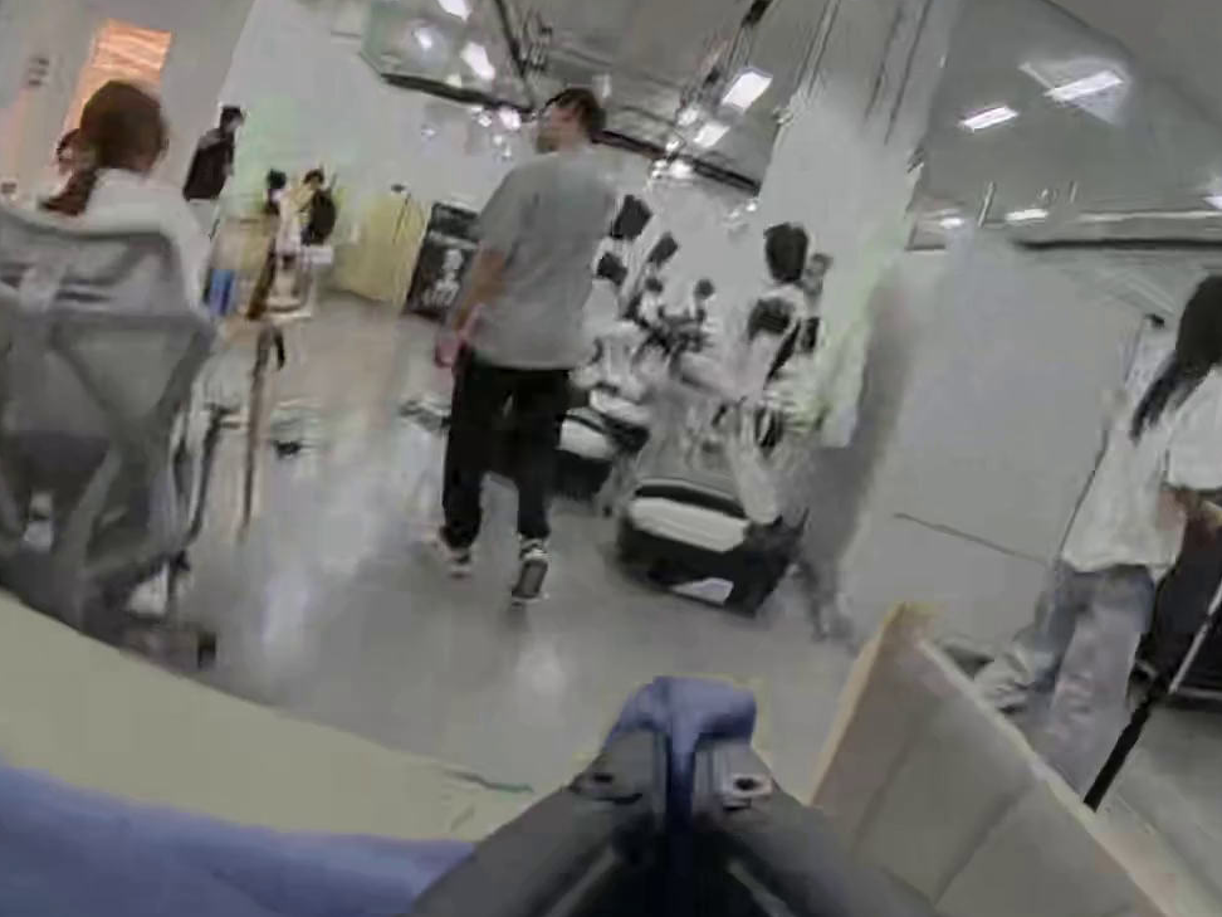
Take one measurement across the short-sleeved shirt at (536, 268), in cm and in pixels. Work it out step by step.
True span ≈ 69.0 cm
Edges: (518, 368), (559, 152)
Span in pixels = √((559 − 518)² + (368 − 152)²) = 220 px
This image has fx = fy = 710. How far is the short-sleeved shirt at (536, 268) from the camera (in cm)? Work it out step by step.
Distance = focal length × true span / span in pixels = 710 × 69.0 / 220 = 222.7 cm
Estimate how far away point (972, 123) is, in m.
5.976
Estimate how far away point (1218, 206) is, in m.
5.877
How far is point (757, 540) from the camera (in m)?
2.776
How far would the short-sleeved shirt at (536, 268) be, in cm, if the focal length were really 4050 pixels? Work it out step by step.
Distance = focal length × true span / span in pixels = 4050 × 69.0 / 220 = 1270.2 cm
